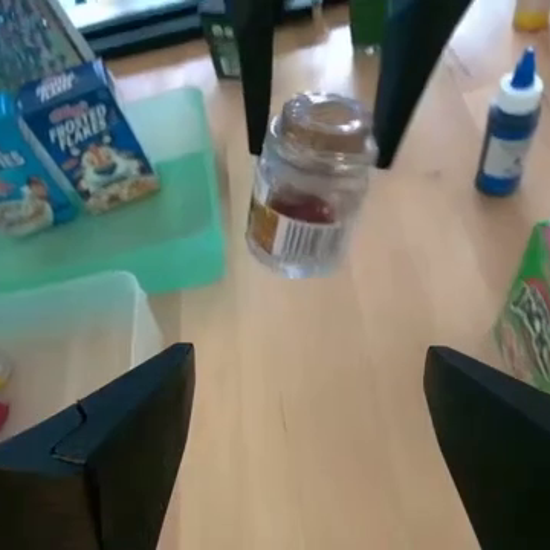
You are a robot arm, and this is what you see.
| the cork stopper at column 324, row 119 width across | 0.029 metres. |
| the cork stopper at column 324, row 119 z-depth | 0.156 metres. |
